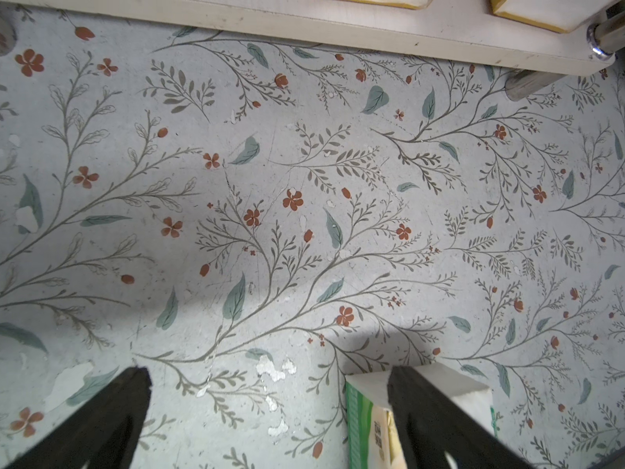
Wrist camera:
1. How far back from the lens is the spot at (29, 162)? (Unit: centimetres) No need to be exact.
14
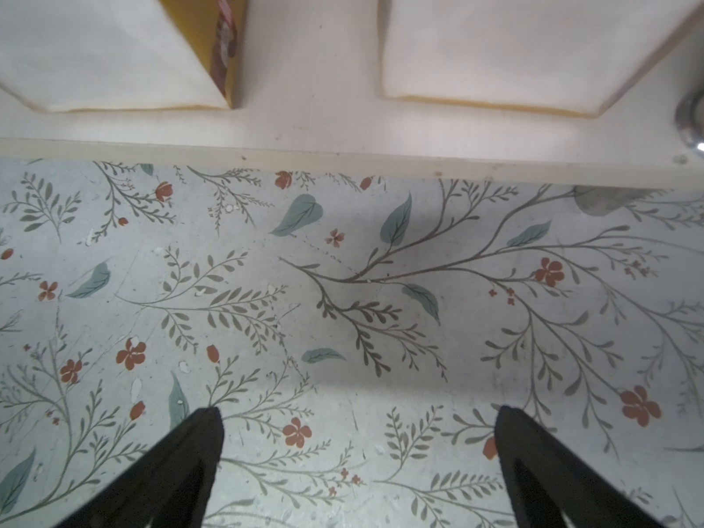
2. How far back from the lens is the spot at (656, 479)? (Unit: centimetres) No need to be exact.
15
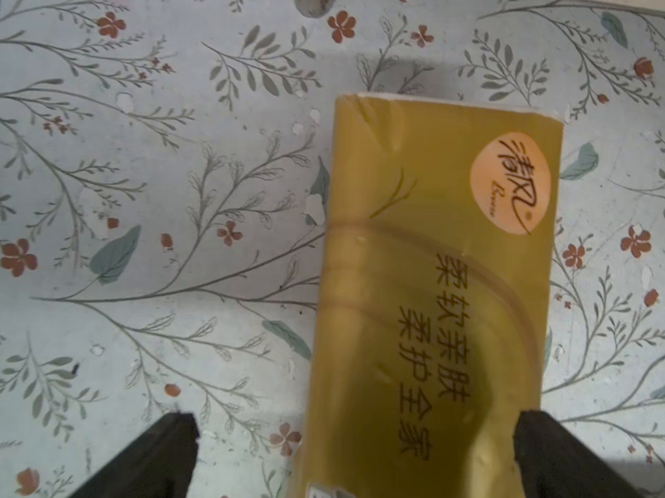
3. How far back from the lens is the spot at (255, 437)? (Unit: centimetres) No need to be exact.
19
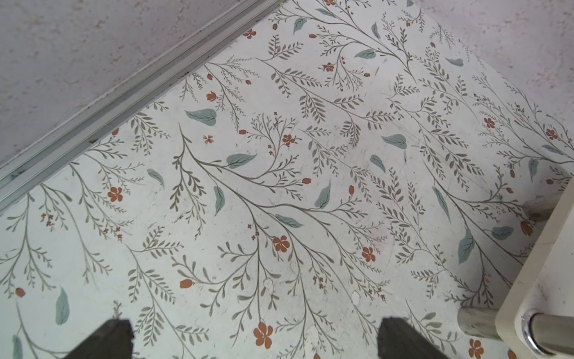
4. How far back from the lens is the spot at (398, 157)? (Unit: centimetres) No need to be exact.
33
